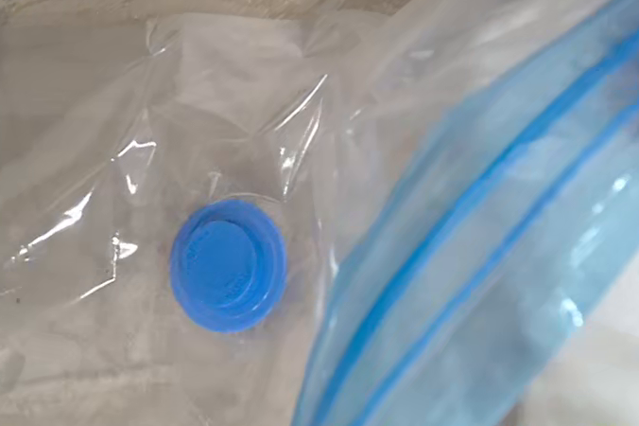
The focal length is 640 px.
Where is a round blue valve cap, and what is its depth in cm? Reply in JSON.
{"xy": [225, 247], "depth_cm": 26.7}
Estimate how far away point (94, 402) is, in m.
0.288
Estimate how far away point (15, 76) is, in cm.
33.6
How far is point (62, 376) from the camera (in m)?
0.294
